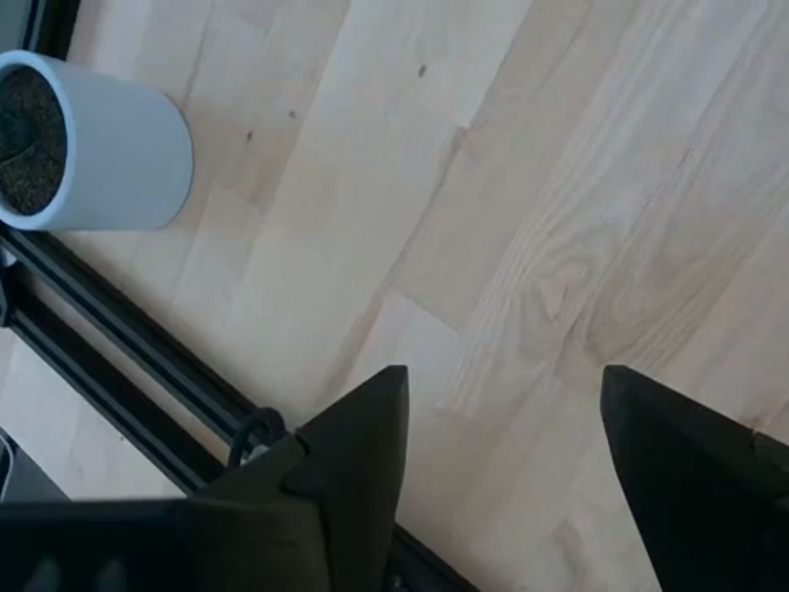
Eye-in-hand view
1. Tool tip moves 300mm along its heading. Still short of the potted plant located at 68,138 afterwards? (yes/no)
No
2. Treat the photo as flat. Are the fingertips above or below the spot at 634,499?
Above
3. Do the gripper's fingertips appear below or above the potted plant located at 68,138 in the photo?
Below
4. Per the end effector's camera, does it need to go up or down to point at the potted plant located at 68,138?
Up
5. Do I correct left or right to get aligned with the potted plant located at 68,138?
Left
